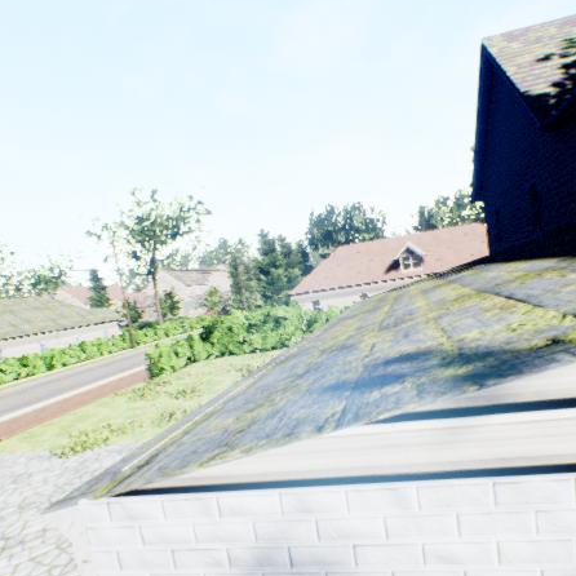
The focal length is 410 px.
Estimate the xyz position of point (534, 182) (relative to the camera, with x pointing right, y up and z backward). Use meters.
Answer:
(7.17, 3.00, -11.74)

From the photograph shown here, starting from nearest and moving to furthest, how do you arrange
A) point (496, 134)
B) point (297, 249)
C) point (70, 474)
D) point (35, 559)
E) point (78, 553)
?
point (78, 553) → point (35, 559) → point (70, 474) → point (496, 134) → point (297, 249)

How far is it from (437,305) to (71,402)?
20.8 metres

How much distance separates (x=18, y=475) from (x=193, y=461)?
1393 cm

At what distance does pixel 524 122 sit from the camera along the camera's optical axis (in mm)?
12107

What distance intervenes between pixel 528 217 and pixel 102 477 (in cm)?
1404

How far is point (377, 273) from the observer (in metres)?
41.8

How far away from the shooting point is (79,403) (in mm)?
20203

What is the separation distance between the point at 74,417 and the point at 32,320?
3800 cm

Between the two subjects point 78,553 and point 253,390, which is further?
point 253,390

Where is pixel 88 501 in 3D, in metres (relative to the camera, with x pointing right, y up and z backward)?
(-0.61, -0.66, -1.27)

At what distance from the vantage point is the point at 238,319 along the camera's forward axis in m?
28.9

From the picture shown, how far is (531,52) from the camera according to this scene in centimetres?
1249

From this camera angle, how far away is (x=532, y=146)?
11.6 meters

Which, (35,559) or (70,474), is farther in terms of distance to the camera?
(70,474)

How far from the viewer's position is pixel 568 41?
12.3m

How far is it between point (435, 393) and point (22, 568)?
9.11 m

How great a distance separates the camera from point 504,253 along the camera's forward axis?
296 inches

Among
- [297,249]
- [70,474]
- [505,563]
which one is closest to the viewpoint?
[505,563]

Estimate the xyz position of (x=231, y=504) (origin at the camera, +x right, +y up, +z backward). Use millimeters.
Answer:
(-157, -621, -1135)

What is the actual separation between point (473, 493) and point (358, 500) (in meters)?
0.30

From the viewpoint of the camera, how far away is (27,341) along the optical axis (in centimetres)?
4773

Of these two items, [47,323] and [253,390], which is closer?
[253,390]
